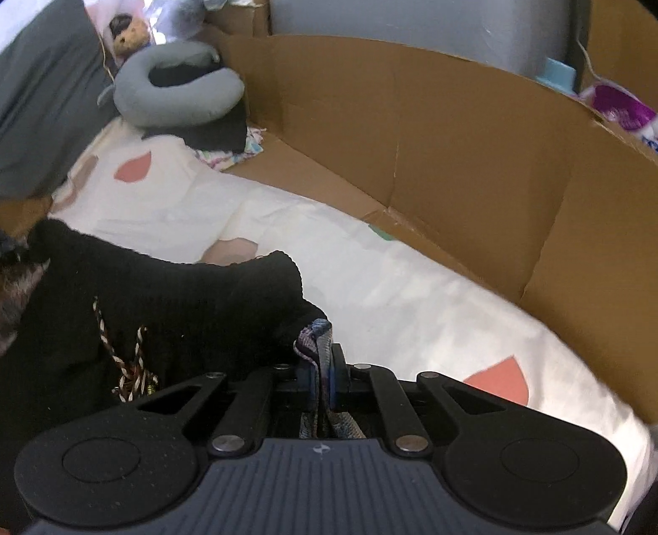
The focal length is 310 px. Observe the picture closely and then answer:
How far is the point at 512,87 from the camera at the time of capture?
0.20m

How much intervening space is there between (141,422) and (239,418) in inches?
0.97

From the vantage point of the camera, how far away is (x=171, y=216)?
0.39 m

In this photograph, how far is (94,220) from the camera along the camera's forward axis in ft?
1.30

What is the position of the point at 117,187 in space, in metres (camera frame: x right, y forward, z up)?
(-0.345, 0.417, 0.135)

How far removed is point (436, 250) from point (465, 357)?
0.15 m

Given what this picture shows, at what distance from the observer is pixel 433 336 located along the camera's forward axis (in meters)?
0.26

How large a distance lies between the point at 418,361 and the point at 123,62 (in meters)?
0.82

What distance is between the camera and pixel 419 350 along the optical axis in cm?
25.1

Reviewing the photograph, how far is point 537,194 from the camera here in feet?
0.72

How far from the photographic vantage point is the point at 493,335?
0.819 feet

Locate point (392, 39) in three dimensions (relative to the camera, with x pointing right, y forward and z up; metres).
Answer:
(0.082, 0.318, 0.292)

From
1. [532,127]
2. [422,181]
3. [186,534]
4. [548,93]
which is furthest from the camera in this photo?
[422,181]

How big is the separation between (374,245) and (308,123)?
27.6cm

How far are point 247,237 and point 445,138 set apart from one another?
243 mm

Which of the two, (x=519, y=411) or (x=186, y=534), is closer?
(x=186, y=534)

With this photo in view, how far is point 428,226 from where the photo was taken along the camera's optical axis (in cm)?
36.5

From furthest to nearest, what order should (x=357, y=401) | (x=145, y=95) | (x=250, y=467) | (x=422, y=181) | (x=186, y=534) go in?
(x=145, y=95) > (x=422, y=181) > (x=357, y=401) > (x=250, y=467) > (x=186, y=534)

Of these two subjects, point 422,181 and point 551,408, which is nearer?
point 551,408

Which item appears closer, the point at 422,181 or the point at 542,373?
the point at 542,373

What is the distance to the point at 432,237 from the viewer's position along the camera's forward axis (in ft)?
1.19

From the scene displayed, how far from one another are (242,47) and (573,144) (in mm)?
576

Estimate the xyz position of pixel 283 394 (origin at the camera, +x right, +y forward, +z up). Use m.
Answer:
(-0.014, 0.091, -0.039)
